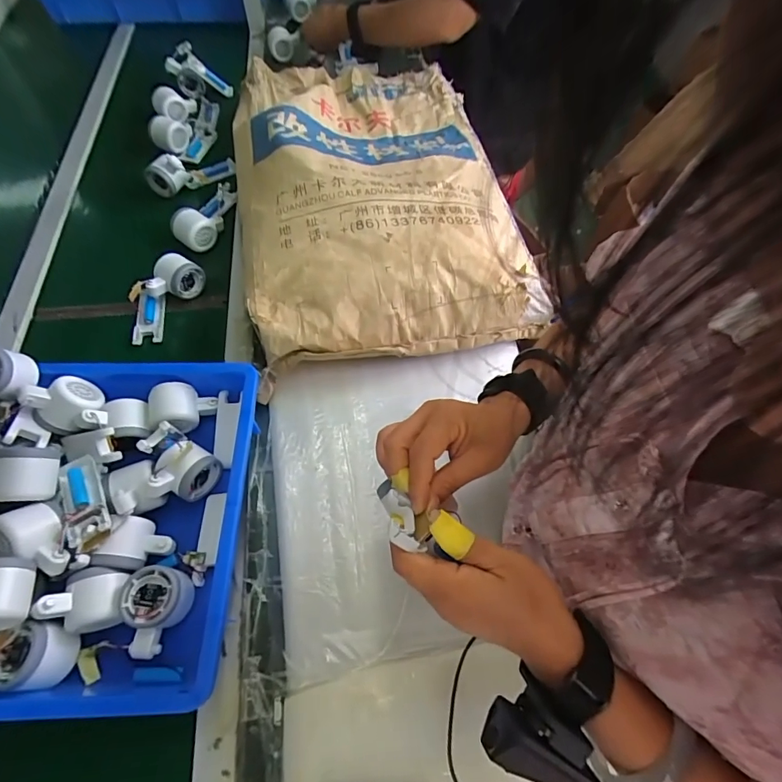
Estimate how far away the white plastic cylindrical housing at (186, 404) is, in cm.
55.6
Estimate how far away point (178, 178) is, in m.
0.801
